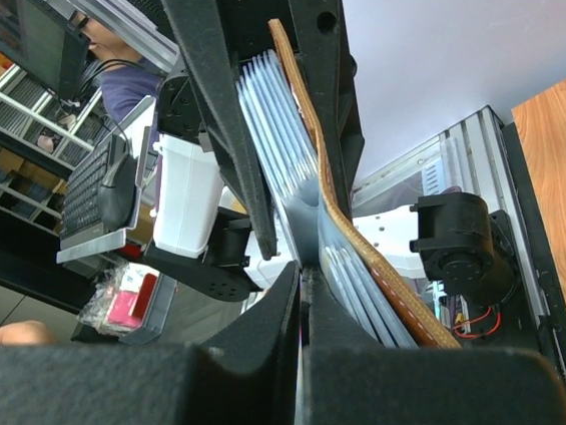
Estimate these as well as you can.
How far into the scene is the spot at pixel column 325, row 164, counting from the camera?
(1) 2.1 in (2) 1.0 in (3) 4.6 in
(3) 4.6 in
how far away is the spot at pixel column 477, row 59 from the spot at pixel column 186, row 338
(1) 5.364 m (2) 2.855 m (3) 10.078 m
(2) 2.855 m
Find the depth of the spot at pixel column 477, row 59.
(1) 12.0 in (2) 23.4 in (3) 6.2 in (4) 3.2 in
(2) 23.4 in
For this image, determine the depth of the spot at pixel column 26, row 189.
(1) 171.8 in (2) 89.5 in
(1) 171.8 in
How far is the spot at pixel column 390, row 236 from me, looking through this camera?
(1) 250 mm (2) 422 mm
(2) 422 mm
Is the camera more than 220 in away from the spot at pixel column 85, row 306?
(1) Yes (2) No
(2) No
